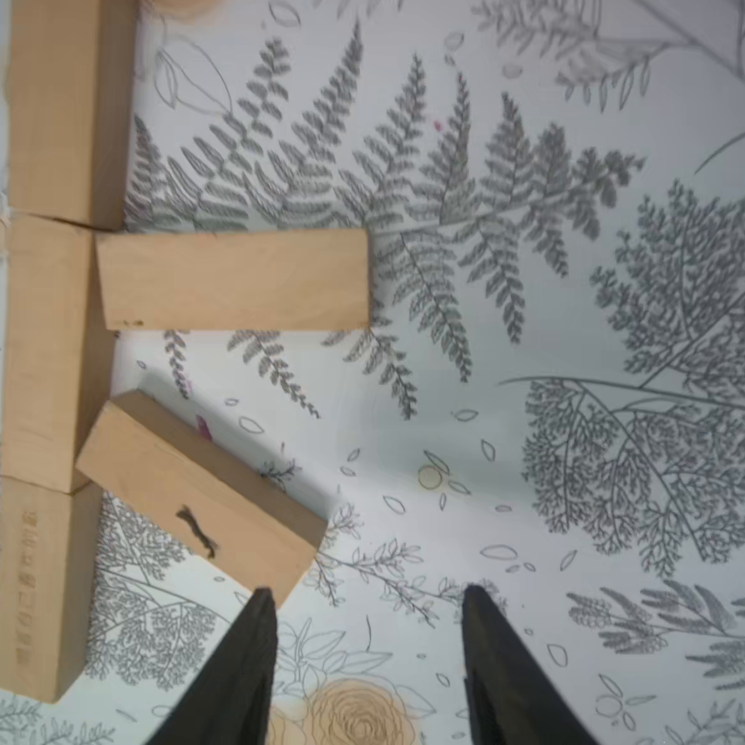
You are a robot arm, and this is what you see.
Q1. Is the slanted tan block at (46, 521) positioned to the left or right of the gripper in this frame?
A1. Left for the slanted tan block at (46, 521).

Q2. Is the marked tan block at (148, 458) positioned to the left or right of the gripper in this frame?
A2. Left for the marked tan block at (148, 458).

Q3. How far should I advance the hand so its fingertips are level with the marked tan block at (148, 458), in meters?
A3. Around 0.039 meters forward.

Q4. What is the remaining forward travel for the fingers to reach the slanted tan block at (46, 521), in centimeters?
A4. About 3.6 centimeters.

